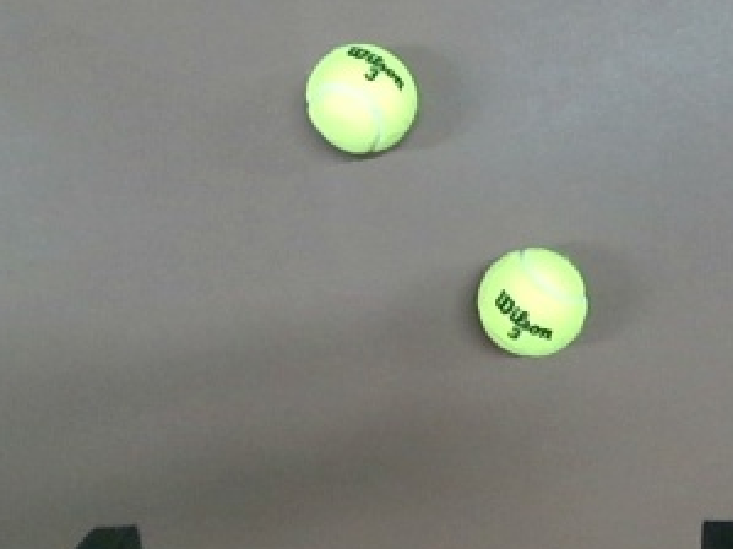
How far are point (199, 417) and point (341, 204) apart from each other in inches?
6.83

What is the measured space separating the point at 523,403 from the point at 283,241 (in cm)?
19.3

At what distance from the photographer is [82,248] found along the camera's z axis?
2.192 ft

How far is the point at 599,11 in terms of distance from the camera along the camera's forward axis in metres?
0.597

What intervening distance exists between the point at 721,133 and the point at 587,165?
91 millimetres

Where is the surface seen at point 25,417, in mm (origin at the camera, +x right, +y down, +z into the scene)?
(-228, 96, 687)

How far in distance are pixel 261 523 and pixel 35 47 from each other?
0.355m

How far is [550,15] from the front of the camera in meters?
0.602

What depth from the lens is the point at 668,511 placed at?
62.5 cm

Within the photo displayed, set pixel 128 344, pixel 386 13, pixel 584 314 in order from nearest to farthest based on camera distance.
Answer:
pixel 584 314
pixel 386 13
pixel 128 344

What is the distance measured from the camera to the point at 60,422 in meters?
0.683

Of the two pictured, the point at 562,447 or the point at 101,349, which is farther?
the point at 101,349

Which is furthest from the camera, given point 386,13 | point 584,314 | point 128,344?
point 128,344

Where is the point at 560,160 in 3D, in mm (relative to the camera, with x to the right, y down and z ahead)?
(128, -75, 611)

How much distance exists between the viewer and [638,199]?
0.606 meters

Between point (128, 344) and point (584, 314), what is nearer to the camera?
point (584, 314)

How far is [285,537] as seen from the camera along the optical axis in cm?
66.7

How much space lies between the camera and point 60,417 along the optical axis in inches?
26.88

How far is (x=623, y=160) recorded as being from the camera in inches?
23.80

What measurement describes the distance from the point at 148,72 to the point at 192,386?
21.3 centimetres

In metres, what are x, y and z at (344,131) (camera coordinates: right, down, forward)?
(-0.012, -0.087, 0.577)

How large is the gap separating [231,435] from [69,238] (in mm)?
172
